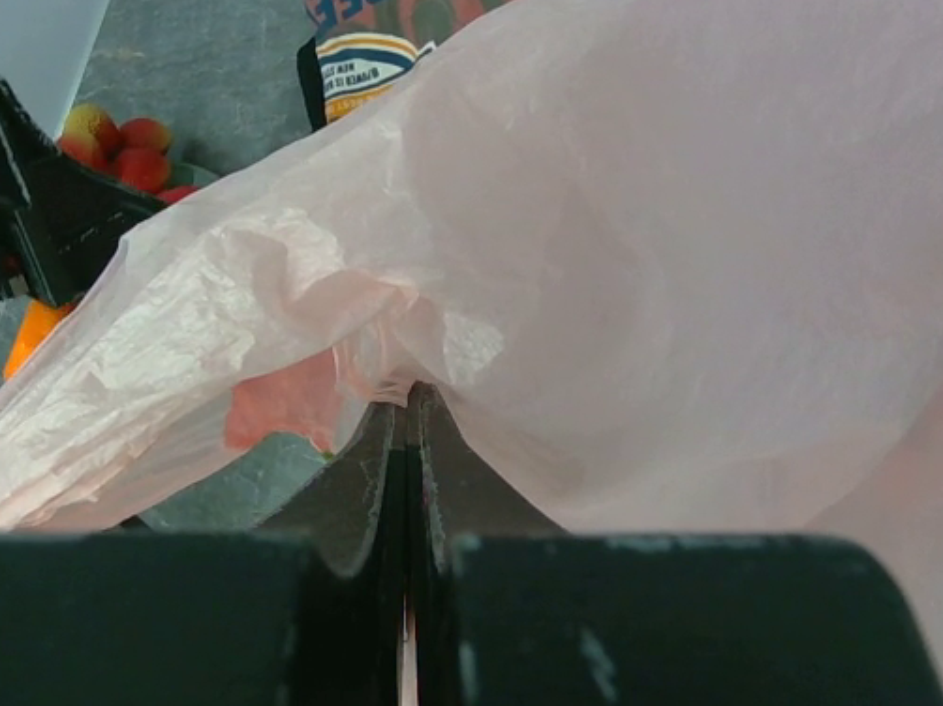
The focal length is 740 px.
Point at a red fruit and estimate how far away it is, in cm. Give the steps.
Pixel: (141, 168)
Edge pixels: (119, 156), (166, 180)
Apparent size = √((166 − 119)² + (180 − 156)²) = 53 px
Actual size ≈ 3.5 cm
Distance = focal length × actual size / apparent size = 740 × 3.5 / 53 = 48.9 cm
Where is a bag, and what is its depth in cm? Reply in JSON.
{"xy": [682, 218], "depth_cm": 18.3}
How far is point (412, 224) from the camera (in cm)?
15.0
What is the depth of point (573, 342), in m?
0.166
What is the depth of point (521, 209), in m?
0.163
